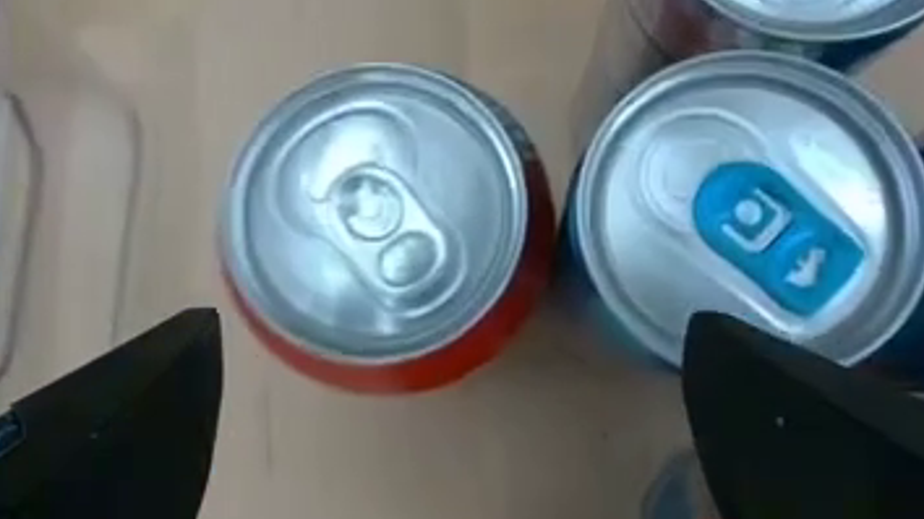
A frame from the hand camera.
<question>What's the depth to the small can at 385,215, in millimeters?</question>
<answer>Approximately 146mm.</answer>
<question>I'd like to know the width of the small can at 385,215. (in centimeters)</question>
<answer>It measures about 5.8cm.</answer>
